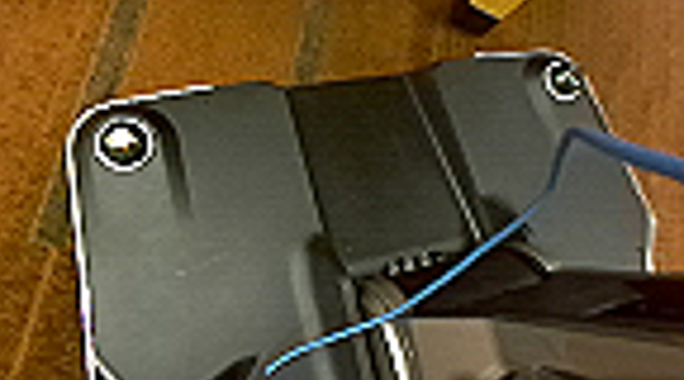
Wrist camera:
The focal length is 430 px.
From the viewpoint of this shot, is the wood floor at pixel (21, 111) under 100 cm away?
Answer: Yes
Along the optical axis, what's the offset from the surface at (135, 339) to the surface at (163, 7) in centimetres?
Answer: About 36.4 cm
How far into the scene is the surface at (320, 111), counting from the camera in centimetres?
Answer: About 52.5 cm
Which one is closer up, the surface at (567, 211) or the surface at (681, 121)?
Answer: The surface at (567, 211)
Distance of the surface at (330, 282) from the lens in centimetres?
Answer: About 41.8 cm
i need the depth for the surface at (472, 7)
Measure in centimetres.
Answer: About 93.0 cm
